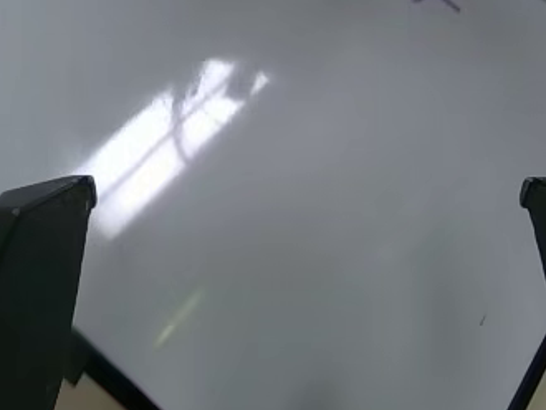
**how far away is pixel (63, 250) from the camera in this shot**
9.2 cm.

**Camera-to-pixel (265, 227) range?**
16.9 cm.

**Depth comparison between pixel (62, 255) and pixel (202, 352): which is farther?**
Pixel (202, 352).

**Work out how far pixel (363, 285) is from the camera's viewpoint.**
17.4 cm.

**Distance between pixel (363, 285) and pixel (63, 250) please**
9.8 cm.

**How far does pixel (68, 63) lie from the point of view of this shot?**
16.2 cm.

